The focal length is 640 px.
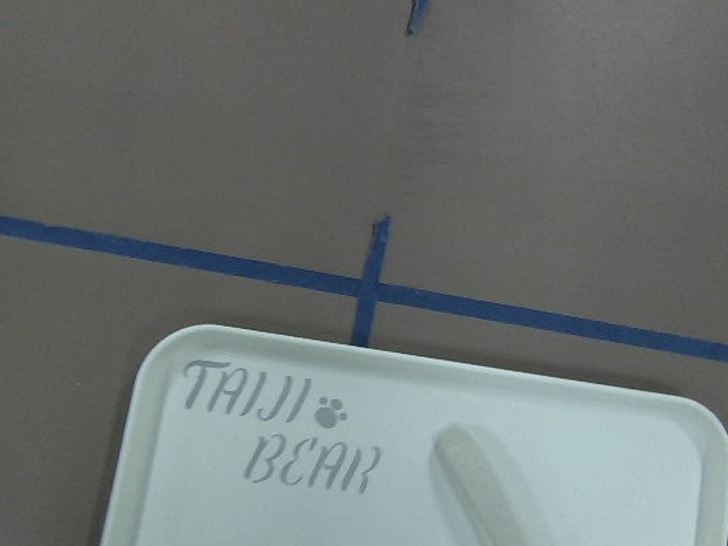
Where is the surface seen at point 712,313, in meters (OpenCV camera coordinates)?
(0.193, 0.023, 0.359)

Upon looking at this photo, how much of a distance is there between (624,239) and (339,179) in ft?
0.528

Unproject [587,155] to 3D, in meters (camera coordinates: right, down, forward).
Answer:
(0.125, -0.066, 0.363)

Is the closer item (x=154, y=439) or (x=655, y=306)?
(x=154, y=439)

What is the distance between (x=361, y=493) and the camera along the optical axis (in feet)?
1.047

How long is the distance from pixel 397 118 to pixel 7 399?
24.6cm

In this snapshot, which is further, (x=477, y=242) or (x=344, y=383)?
(x=477, y=242)

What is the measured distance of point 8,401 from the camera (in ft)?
1.002

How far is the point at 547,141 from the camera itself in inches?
14.22

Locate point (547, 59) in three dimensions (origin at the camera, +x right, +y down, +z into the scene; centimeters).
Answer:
(10.4, -12.1, 36.9)

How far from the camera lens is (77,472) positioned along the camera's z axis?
0.304 m

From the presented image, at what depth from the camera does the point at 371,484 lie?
1.051 ft

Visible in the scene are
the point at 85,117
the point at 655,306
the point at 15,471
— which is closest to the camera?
the point at 15,471

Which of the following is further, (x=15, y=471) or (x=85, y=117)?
(x=85, y=117)

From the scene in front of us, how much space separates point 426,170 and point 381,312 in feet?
0.267

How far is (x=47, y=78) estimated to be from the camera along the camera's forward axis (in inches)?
13.02

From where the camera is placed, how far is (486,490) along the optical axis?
12.88 inches

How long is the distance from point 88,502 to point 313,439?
113 mm

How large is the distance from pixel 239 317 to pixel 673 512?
25.1 cm

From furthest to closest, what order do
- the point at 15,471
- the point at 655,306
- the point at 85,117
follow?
the point at 655,306, the point at 85,117, the point at 15,471

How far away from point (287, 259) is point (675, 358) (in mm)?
218

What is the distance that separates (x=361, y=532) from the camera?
316 mm

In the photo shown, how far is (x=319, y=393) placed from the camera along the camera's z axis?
1.059 ft
